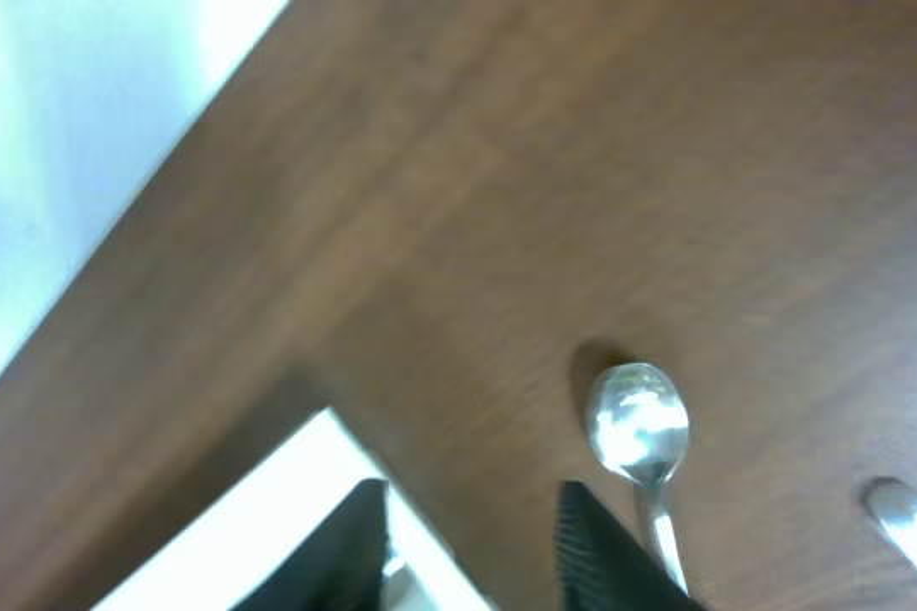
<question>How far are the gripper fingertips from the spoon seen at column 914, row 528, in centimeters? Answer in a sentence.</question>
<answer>The gap from the gripper tips to the spoon seen at column 914, row 528 is around 25.6 cm.</answer>
